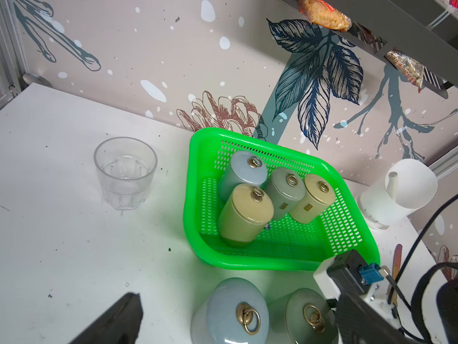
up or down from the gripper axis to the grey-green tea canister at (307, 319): down
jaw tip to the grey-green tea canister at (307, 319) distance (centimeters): 21.3
